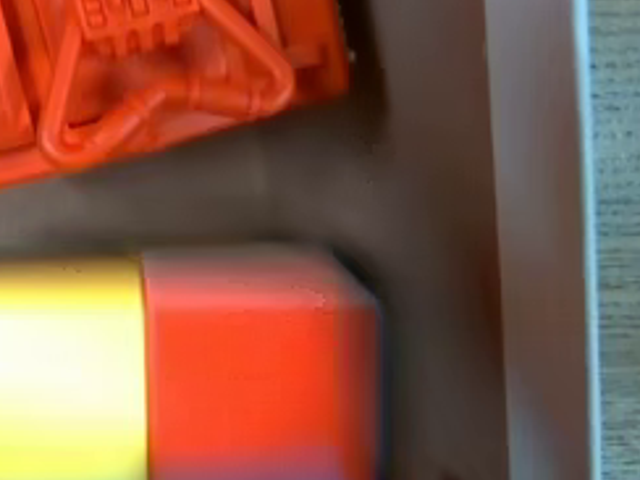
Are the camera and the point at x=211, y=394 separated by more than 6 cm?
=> yes
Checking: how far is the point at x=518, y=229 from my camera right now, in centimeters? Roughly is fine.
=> ~8 cm
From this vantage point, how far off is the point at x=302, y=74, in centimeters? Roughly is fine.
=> ~9 cm
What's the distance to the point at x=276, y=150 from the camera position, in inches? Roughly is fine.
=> ~6 in
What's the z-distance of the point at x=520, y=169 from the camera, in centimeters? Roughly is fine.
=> ~8 cm
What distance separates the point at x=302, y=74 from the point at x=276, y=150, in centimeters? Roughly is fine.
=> ~7 cm
